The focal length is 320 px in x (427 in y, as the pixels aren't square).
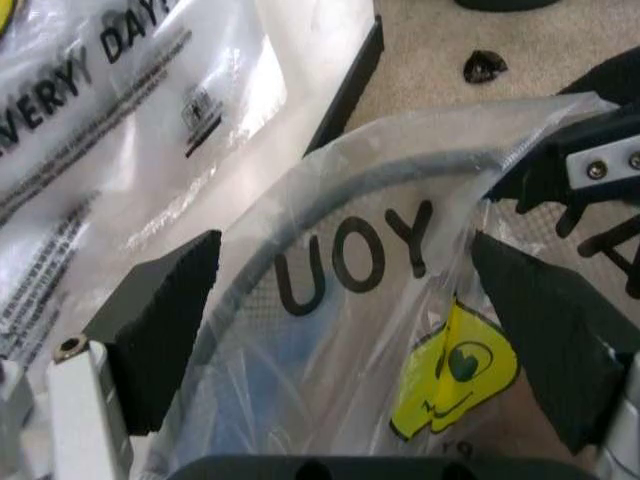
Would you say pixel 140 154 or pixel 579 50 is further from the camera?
pixel 579 50

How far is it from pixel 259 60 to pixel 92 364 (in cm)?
25.2

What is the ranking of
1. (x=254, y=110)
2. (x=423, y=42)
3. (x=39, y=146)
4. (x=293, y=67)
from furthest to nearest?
(x=423, y=42)
(x=293, y=67)
(x=254, y=110)
(x=39, y=146)

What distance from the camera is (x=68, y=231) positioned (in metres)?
0.233

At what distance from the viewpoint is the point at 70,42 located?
0.190 meters

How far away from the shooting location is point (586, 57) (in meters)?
0.493

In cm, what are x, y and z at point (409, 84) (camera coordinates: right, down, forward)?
(16.3, -21.6, 58.4)

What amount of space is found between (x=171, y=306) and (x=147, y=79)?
0.593 ft

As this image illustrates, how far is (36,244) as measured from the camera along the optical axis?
0.716 ft

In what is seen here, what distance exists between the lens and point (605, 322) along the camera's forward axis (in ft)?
0.248

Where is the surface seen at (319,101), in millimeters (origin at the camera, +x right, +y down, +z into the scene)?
(1, -165, 502)

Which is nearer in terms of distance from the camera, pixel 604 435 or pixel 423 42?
pixel 604 435

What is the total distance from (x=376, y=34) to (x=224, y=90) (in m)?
0.444

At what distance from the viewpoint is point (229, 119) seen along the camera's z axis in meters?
0.276

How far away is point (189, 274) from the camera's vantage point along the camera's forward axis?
104mm

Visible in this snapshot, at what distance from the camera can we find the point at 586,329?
0.075 metres

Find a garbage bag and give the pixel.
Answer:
(330, 329)

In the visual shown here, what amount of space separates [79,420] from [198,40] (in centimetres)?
23.0
